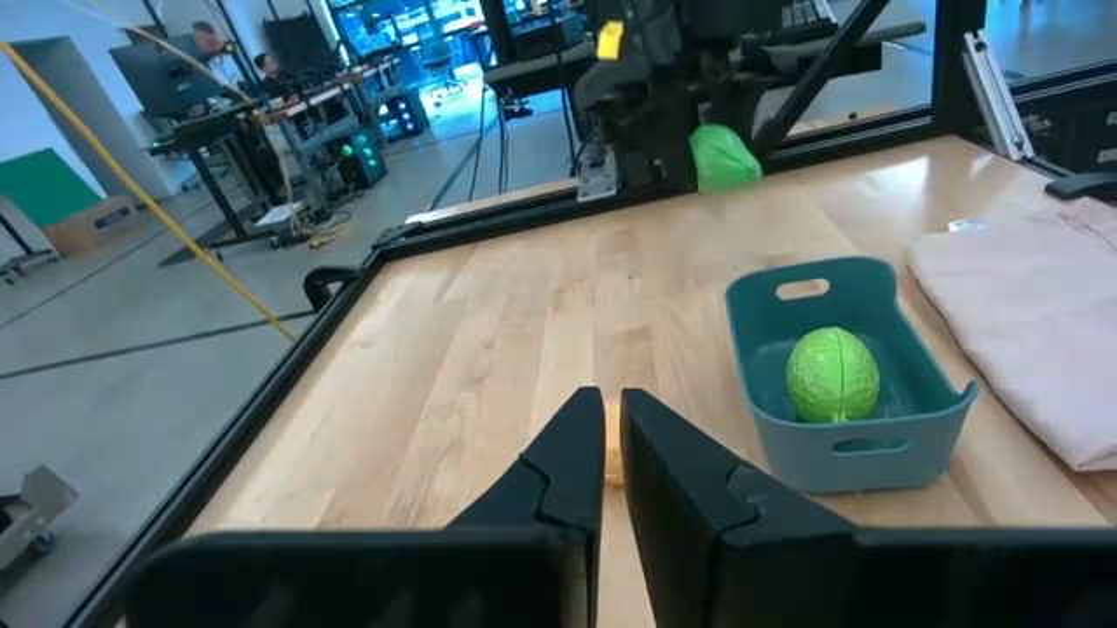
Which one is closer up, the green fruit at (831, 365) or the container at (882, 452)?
The container sits closer.

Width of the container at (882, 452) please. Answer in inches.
I'd put it at 4.2in.

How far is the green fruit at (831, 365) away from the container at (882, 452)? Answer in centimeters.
My estimate is 5.7cm.

